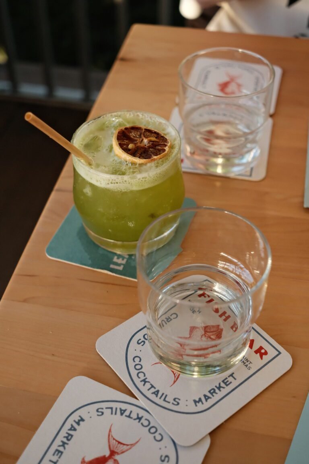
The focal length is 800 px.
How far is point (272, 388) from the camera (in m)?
0.51
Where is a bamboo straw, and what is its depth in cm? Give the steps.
Pixel: (57, 137)
Opposite edges: (25, 113), (92, 164)
Span in pixels = sqrt((92 - 25)**2 + (164 - 113)**2) = 84 px
Physical span ~ 5.7 cm
Distance = focal length * physical span / span in pixels = 800 * 5.7 / 84 = 54.3 cm
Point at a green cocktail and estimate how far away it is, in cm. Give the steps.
Pixel: (123, 182)
Opposite edges: (118, 251), (130, 110)
Span in pixels = sqrt((130 - 118)**2 + (251 - 110)**2) = 142 px
Physical span ~ 10.0 cm
Distance = focal length * physical span / span in pixels = 800 * 10.0 / 142 = 56.3 cm
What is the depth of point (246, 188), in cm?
64.5
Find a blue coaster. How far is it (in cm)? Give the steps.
Pixel: (95, 255)
Opposite edges: (46, 249), (180, 243)
Span in pixels = sqrt((180 - 46)**2 + (249 - 243)**2) = 134 px
Physical span ~ 10.1 cm
Distance = focal length * physical span / span in pixels = 800 * 10.1 / 134 = 60.3 cm
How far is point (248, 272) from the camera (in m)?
0.55
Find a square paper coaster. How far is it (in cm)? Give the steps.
Pixel: (185, 392)
Opposite edges: (97, 351), (275, 379)
Span in pixels = sqrt((275 - 97)**2 + (379 - 351)**2) = 180 px
Physical span ~ 11.5 cm
Distance = focal length * physical span / span in pixels = 800 * 11.5 / 180 = 51.1 cm
